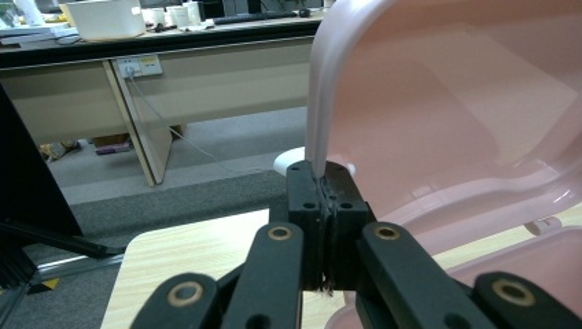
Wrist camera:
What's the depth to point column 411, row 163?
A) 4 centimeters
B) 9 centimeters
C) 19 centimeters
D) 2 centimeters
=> C) 19 centimeters
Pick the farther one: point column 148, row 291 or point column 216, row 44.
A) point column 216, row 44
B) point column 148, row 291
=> A) point column 216, row 44
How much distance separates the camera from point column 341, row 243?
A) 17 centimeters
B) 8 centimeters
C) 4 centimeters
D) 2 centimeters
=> B) 8 centimeters
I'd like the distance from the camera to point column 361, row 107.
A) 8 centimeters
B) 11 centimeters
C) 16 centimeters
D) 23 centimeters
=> C) 16 centimeters
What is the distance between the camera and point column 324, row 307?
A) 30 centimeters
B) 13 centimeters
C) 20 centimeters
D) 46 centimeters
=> A) 30 centimeters
